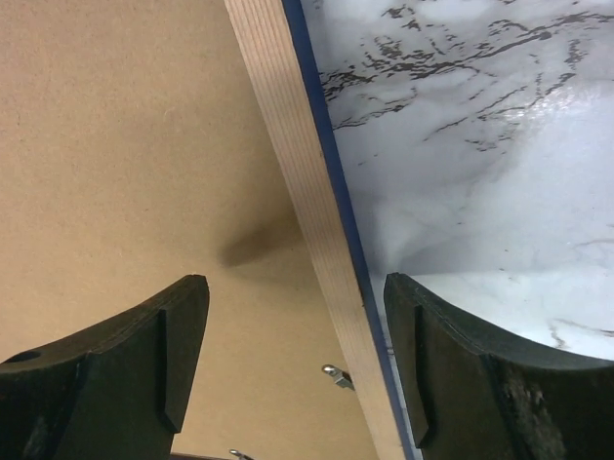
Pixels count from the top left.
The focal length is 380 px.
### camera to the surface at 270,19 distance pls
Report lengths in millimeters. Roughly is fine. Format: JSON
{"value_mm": 103}

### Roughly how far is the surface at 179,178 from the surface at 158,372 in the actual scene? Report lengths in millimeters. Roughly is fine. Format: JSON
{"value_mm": 75}

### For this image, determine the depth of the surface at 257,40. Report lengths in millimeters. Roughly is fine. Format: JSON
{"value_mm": 107}

